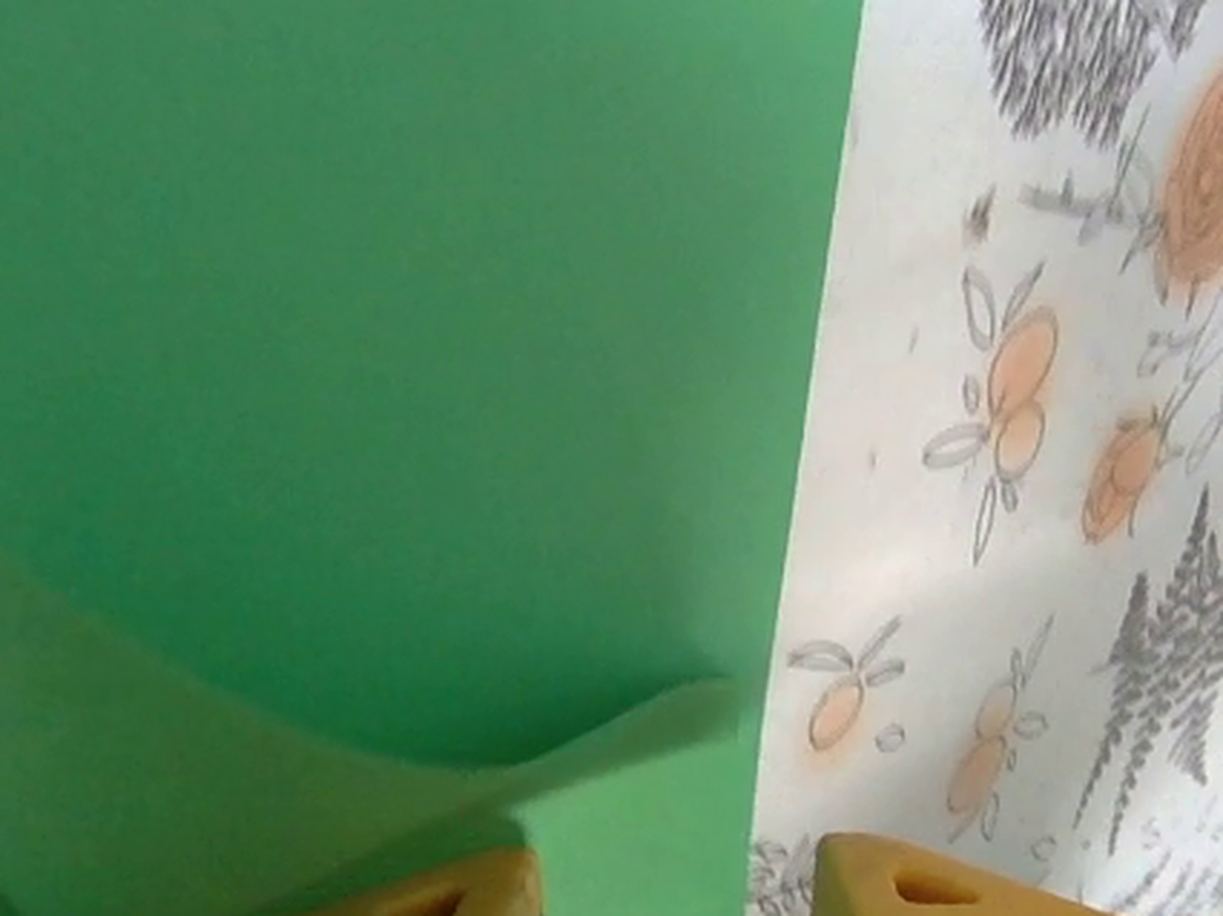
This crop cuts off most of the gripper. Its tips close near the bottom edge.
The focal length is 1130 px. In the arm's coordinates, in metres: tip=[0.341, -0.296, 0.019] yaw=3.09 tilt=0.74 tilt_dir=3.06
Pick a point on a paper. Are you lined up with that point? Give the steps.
Paper: pixel (285, 277)
Where the gripper would land if lowered vertically: (611, 844)
Offset right in the image: about -0.021 m
Offset up in the image: about 0.056 m
Image right, in the arm's axes = (cos(yaw), sin(yaw)) = (cos(3.09), sin(3.09)) = (-0.999, 0.052)
Image up, in the arm's axes = (-sin(yaw), cos(yaw)) = (-0.052, -0.999)
Move = offset right * image right + offset up * image up = -0.021 * (-0.999, 0.052) + 0.056 * (-0.052, -0.999) = (0.018, -0.057) m
New position = tip + move = (0.341, -0.296) + (0.018, -0.057) = (0.359, -0.353) m
Length of the move = sqrt(0.018^2 + (-0.057)^2) = 0.060 m
Lined up (within 0.02 m)? 0.060 >= 0.02, so no
